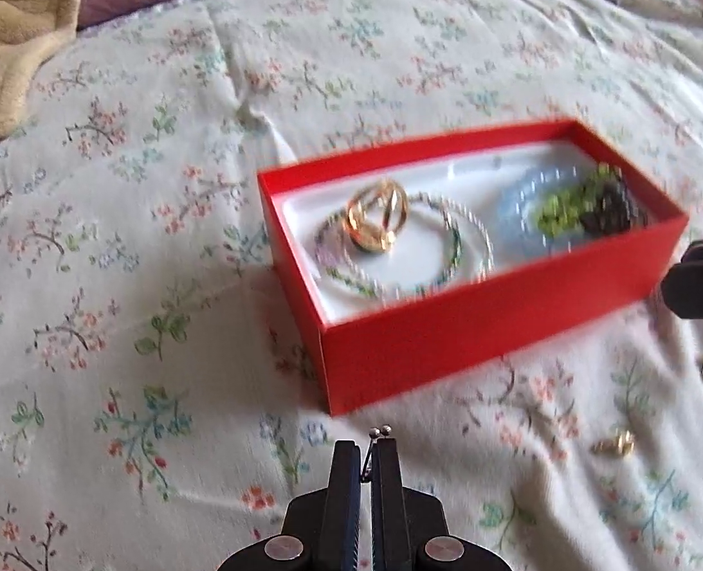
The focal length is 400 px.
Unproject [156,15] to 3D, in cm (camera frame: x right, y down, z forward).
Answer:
(-20.9, -29.2, 41.7)

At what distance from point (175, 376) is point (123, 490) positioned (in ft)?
0.181

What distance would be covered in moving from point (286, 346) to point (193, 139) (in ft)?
0.643

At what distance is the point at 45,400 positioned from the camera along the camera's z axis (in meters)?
0.190

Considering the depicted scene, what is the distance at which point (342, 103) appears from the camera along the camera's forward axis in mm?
336

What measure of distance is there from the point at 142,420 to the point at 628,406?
21.3cm

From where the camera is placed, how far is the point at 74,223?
0.264 metres

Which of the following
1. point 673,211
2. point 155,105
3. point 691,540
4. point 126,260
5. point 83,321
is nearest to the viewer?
point 691,540

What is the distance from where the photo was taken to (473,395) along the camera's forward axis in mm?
185

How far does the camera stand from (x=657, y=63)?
393 mm

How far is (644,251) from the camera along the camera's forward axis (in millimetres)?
182

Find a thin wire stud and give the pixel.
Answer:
(379,435)

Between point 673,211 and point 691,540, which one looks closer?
point 691,540

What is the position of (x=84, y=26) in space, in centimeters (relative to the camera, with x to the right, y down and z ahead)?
(-35.7, -35.4, 49.0)

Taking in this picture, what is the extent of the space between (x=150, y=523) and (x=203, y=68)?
0.331 meters

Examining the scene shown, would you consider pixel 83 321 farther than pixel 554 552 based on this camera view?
Yes

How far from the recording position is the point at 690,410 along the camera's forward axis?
0.174 meters

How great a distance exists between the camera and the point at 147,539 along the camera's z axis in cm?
14.9
